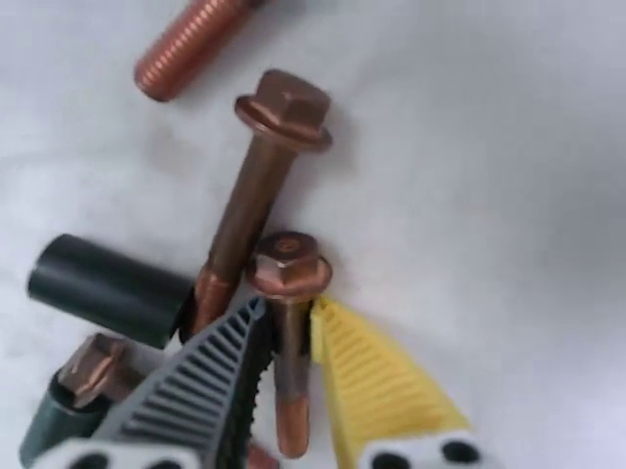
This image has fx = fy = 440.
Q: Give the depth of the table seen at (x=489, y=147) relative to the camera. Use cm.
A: Roughly 10.7 cm.
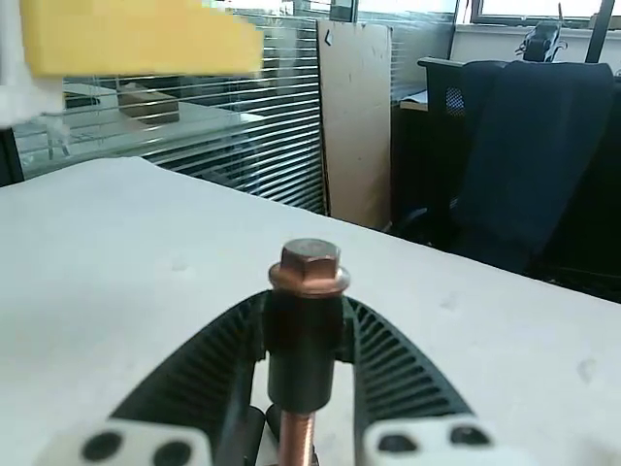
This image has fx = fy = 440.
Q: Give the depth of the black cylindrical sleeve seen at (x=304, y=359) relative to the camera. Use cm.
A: Roughly 12.0 cm.
